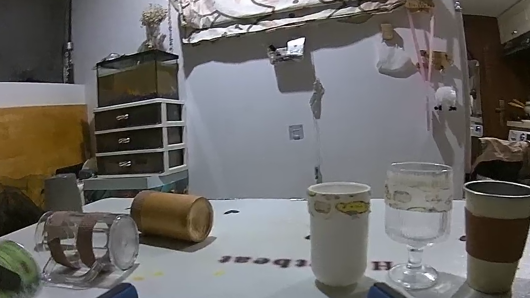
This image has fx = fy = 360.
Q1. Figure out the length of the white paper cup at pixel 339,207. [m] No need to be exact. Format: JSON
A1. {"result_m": 0.11}

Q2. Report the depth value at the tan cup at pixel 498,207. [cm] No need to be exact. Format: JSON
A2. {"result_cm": 27}

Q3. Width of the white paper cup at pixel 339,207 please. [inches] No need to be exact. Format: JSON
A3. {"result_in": 2}

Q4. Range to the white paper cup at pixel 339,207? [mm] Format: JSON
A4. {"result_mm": 329}

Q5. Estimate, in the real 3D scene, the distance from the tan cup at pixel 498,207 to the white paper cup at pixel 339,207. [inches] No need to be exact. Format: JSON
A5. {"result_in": 6}

